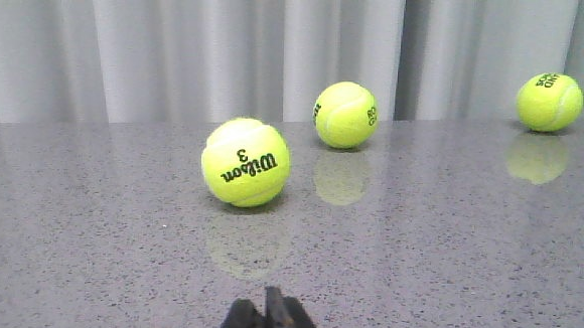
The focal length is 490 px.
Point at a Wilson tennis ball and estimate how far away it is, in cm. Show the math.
Pixel: (549, 100)
Edges: (549, 73), (549, 131)
Size in the image = 131 - 73 = 58 px
True size ≈ 6.4 cm
Distance from the camera = focal length * true size / size in the image = 490 * 6.4 / 58 = 54.1 cm
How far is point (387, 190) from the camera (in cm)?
42.0
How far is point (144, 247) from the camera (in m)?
0.338
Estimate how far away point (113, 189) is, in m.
0.439
